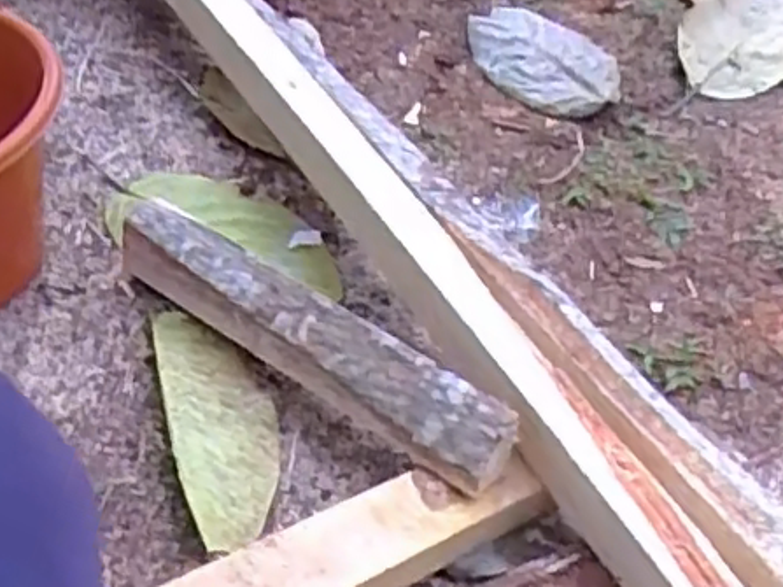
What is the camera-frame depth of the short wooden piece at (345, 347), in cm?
77.4
